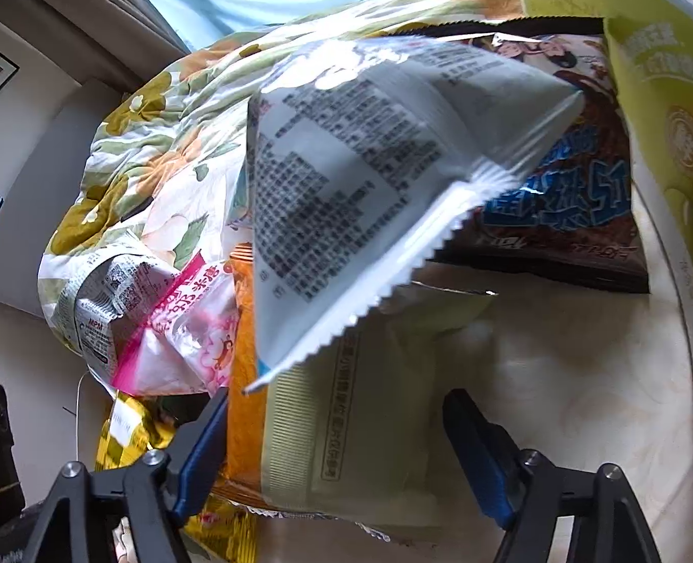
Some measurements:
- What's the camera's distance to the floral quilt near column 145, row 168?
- 74.2 centimetres
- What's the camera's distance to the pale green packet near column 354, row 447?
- 7.7 centimetres
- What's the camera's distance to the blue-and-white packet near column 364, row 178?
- 5.6 centimetres
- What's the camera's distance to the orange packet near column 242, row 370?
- 8.3 centimetres
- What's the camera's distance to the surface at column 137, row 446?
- 11.0 centimetres
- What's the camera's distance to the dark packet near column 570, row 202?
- 8.5 centimetres
